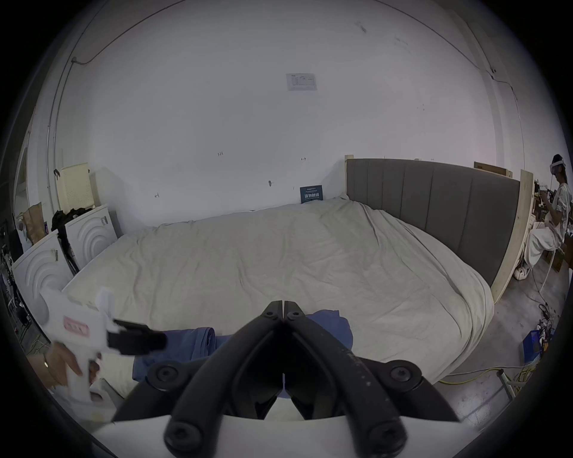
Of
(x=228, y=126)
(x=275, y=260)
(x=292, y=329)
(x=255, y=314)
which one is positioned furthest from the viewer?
(x=228, y=126)

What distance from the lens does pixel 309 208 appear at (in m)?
1.078

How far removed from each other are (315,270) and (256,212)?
784 mm

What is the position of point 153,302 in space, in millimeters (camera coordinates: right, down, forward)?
(-411, 226, 385)

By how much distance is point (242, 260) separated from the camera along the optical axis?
1.934ft

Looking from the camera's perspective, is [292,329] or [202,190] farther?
[202,190]

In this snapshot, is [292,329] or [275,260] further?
[275,260]

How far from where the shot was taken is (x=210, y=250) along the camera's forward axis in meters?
0.685

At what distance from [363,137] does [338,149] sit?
26.2 cm

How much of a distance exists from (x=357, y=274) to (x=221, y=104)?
4.496 feet

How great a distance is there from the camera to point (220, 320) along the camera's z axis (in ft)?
1.144

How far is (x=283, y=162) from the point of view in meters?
1.203

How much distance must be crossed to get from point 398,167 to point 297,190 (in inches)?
31.49

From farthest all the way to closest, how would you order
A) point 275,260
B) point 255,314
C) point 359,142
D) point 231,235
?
point 359,142 > point 231,235 > point 275,260 > point 255,314

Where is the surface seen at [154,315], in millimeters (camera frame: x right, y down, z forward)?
(-370, 242, 340)

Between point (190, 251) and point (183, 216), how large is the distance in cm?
73.1

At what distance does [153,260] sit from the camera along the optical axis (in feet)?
2.054

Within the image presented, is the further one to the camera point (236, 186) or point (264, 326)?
point (236, 186)

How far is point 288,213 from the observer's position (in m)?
1.021

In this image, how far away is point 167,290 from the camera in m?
0.441

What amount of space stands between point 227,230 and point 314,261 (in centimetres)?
54.6

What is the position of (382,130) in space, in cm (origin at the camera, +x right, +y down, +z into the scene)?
(84.4, -87.2, 116.5)

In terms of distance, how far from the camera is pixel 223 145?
3.621 feet
